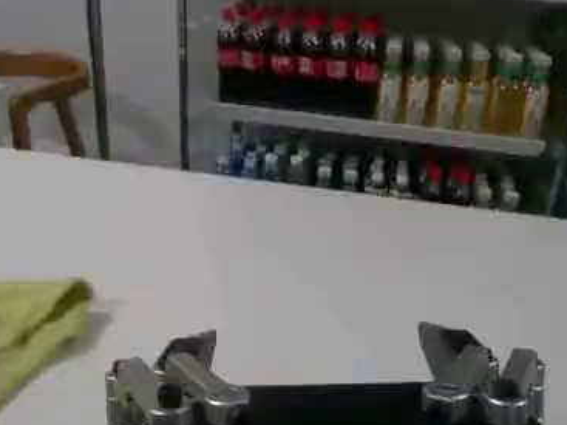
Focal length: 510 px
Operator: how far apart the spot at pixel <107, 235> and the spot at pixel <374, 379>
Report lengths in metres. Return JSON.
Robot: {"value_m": 0.30}
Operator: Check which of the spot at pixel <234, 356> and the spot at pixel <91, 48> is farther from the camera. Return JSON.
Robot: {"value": "spot at pixel <91, 48>"}
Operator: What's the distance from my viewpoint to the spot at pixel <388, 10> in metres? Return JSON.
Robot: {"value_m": 1.54}
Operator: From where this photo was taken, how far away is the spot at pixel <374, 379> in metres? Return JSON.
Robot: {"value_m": 0.33}
